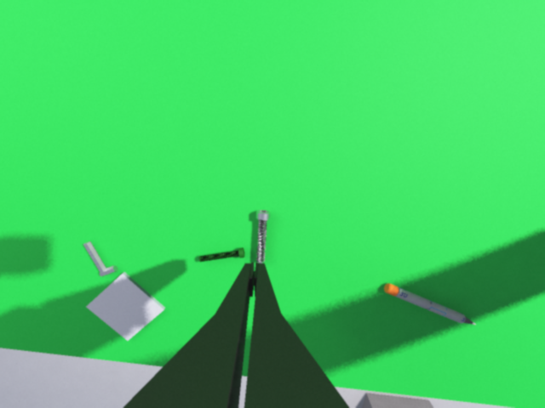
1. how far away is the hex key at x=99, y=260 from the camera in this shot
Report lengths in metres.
0.236
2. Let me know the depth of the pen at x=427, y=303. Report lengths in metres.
0.248
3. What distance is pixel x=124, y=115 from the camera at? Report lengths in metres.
0.212
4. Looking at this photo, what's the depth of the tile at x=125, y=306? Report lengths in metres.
0.248
